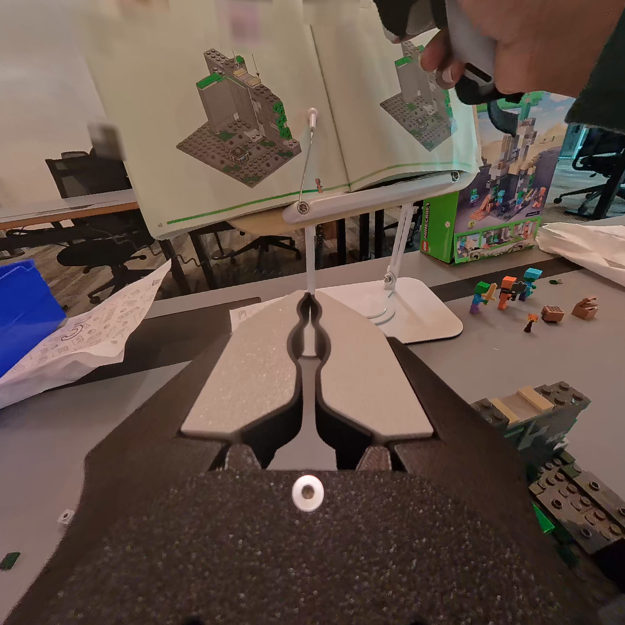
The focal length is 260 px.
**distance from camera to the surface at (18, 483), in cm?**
Around 23 cm.

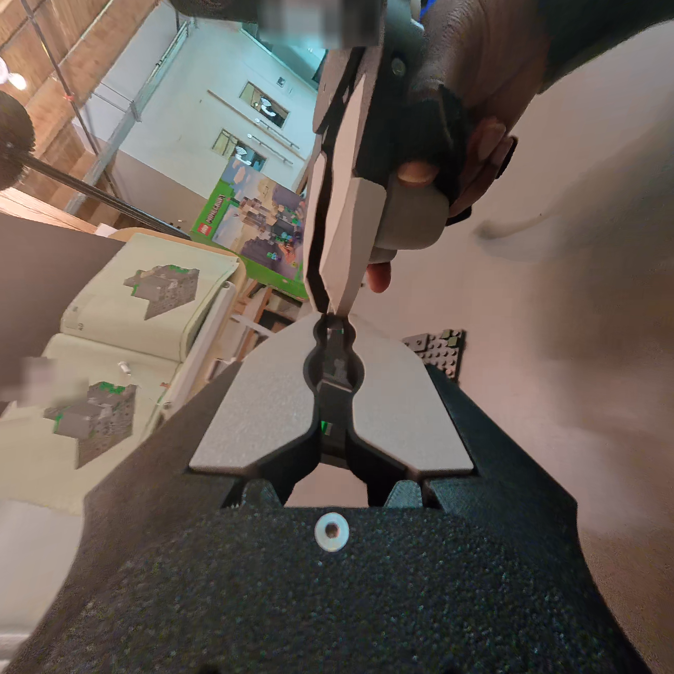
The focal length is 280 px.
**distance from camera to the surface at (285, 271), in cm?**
Around 59 cm.

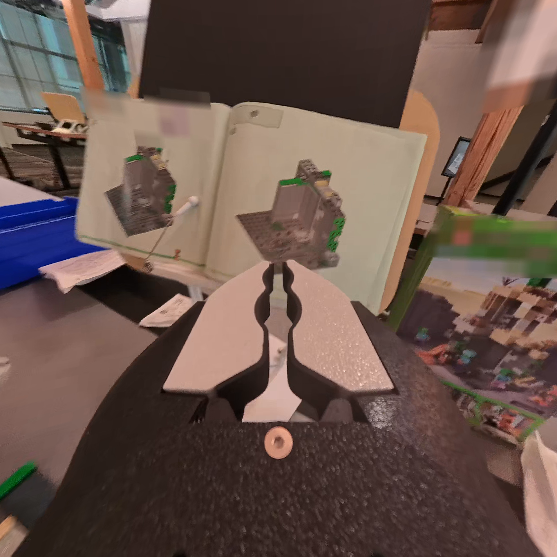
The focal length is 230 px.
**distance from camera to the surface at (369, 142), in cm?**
Around 22 cm.

